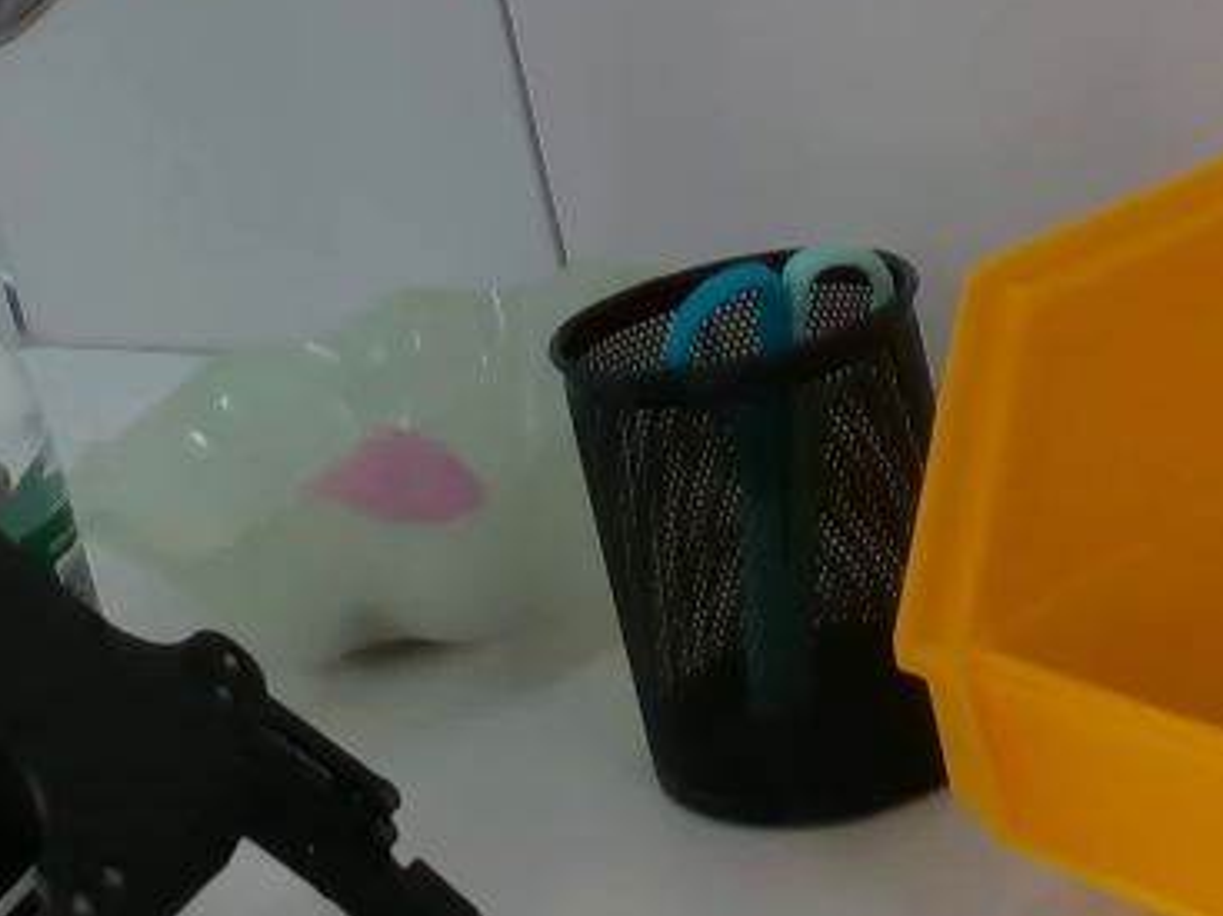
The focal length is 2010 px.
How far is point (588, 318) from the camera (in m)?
0.47
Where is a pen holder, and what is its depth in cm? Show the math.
Pixel: (758, 484)
Edge pixels: (732, 303), (811, 820)
Apparent size = √((811 - 732)² + (820 - 303)²) = 523 px
Physical size ≈ 11.1 cm
Depth = focal length × physical size / apparent size = 2010 × 11.1 / 523 = 42.7 cm
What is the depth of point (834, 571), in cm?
42.0
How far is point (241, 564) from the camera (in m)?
0.53
